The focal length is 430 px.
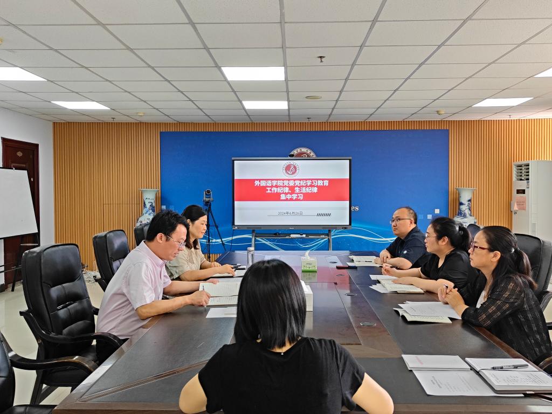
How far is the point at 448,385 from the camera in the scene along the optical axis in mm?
1395

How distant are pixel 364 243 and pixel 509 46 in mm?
4637

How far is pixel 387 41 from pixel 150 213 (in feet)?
17.3

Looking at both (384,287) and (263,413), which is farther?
(384,287)

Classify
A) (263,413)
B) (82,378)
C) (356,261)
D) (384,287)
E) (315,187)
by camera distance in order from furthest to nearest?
(315,187) > (356,261) > (384,287) > (82,378) > (263,413)

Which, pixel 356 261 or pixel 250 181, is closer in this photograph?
pixel 356 261

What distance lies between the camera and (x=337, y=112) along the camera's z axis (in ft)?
22.9

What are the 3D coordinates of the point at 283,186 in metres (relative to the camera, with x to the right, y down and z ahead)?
(0.13, -0.37, 7.70)

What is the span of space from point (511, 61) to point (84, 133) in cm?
702

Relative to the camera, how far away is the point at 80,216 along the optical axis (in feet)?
26.6

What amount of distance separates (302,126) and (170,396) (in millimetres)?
6928

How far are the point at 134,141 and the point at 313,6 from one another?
18.9ft

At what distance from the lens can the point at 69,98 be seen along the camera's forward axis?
5.86 m

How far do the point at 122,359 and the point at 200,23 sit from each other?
2.59 meters

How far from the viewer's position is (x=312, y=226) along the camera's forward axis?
7676 millimetres

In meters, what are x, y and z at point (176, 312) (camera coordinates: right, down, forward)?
(-0.54, 0.58, 2.33)

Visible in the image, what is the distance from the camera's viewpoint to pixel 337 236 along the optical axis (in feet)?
26.1

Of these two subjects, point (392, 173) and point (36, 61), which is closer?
point (36, 61)

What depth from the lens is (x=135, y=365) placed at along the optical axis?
1.59m

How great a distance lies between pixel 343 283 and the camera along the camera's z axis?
118 inches

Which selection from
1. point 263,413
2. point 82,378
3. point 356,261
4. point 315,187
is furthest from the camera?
point 315,187

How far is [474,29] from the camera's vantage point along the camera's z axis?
11.2 ft

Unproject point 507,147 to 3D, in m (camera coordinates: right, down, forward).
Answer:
(4.26, -1.10, 7.85)
